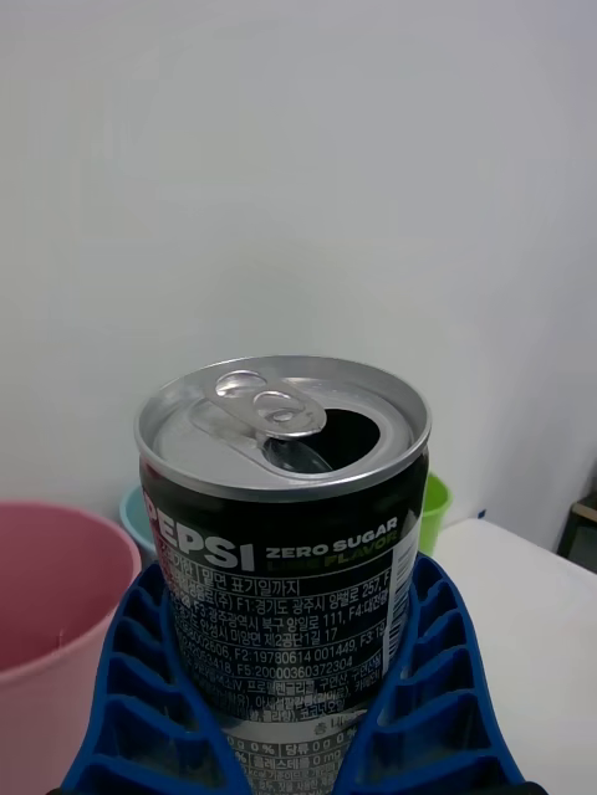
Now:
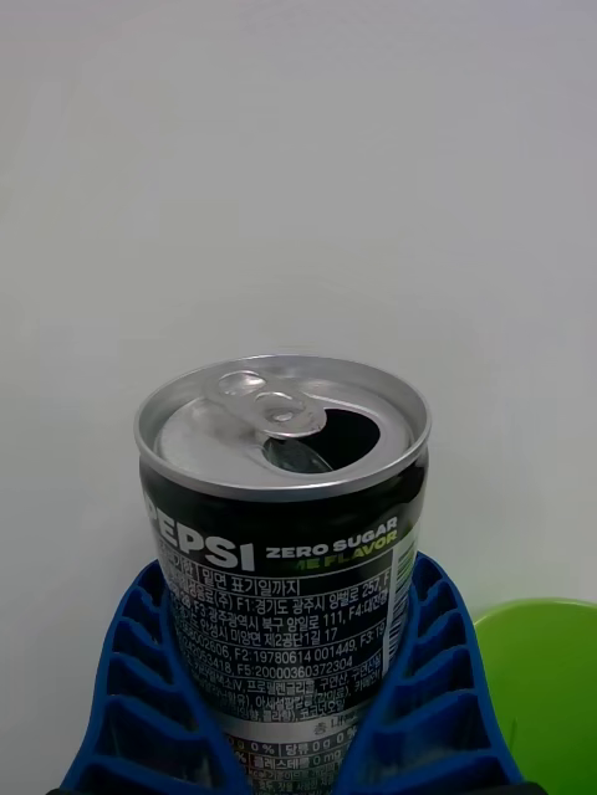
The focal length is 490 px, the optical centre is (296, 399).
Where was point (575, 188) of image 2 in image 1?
[379, 223]
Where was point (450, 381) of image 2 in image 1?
[310, 302]
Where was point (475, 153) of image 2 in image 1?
[332, 193]
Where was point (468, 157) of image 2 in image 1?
[328, 194]
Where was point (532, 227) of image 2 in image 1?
[357, 236]
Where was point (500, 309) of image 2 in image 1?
[338, 272]
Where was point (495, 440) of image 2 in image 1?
[330, 345]
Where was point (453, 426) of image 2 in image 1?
[309, 327]
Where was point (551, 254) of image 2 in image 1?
[366, 252]
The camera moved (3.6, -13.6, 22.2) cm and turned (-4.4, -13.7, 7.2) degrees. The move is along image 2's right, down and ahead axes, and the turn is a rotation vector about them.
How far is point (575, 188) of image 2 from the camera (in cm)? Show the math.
In image 1: (379, 223)
Lens distortion: small
With the camera's turn undone = (379, 223) rotated by (4.4, 13.7, -7.2) degrees = (483, 147)
Disparity in x = 483 - 575 = -92 px
Pixels from centre = 483 - 296 = 187 px
Depth = (focal length * move right - pixels from centre * move ahead) / disparity = (490 * 3.6 - 187 * 22.2) / (-92) = (1764 - 4151.4) / (-92) = -2387.4 / (-92) = 25.9 cm
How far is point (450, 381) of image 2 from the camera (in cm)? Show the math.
In image 1: (310, 302)
Lens distortion: small
With the camera's turn undone = (310, 302) rotated by (4.4, 13.7, -7.2) degrees = (416, 249)
Disparity in y = 249 - 381 = -132 px
Pixels from centre = 249 - 399 = -150 px
Depth = (focal length * move down - pixels from centre * move ahead) / disparity = (490 * (-13.6) - (-150) * 22.2) / (-132) = (-6664 - (-3330)) / (-132) = -3334 / (-132) = 25.3 cm
